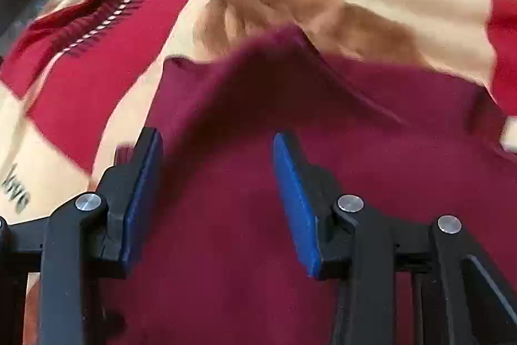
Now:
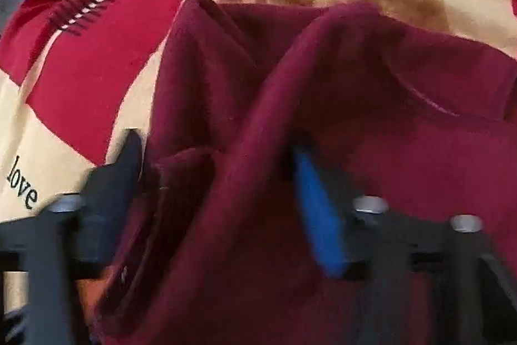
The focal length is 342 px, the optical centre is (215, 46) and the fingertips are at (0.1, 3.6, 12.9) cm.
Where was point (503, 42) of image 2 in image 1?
[473, 65]
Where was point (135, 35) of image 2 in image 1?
[129, 58]
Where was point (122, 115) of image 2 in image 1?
[109, 128]
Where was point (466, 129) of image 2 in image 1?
[433, 147]
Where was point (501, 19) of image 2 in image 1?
[473, 44]
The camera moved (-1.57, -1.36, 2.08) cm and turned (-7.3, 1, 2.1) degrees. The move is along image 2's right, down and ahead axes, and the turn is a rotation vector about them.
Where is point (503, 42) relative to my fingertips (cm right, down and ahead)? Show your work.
Same point in image 1: (473, 65)
Lens distortion: too large to triangulate
Estimated depth: about 15.9 cm
Right of the camera: about 18.2 cm
Down from the camera: about -0.3 cm
From the fingertips = (right, down, depth) - fingertips = (18.2, -0.3, 15.9) - (0.1, 3.6, 12.9) = (18.1, -3.9, 3.0) cm
Between the fingers? no
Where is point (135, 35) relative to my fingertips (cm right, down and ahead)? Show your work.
Same point in image 1: (129, 58)
Lens distortion: small
With the camera's turn undone = (129, 58) rotated by (7.3, -1, -2.1) degrees = (122, 18)
Disparity in y = 18 - 35 = -17 px
Pixels from centre = 18 - 46 = -28 px
Depth = (focal length * move down - pixels from centre * move ahead) / disparity = (342 * (-1.36) - (-28) * 2.08) / (-17) = (-465.12 - (-58.24)) / (-17) = -406.88 / (-17) = 23.9 cm
Right of the camera = (x - centre x) * depth / focal length = (135 - 215) * 23.9 / 342 = -5.6 cm
Down from the camera = (y - centre y) * depth / focal length = (35 - 46) * 23.9 / 342 = -0.8 cm
From the fingertips = (right, down, depth) - fingertips = (-5.6, -0.8, 23.9) - (0.1, 3.6, 12.9) = (-5.7, -4.4, 11.0) cm
Between the fingers? no
